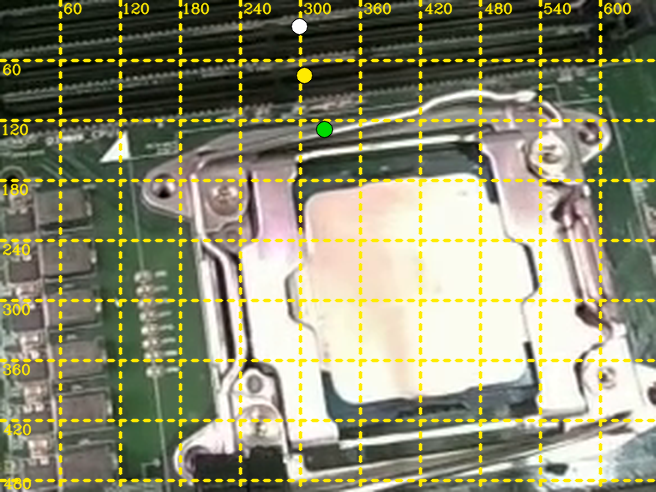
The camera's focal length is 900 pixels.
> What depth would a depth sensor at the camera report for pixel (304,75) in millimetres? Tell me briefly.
In camera coordinates, pixel (304,75) has a depth of 195 millimetres.
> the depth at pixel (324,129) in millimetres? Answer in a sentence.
From where the picture was taken, pixel (324,129) is about 193 millimetres away.
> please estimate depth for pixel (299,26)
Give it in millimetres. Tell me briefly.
The camera depth at pixel (299,26) is 197 millimetres.
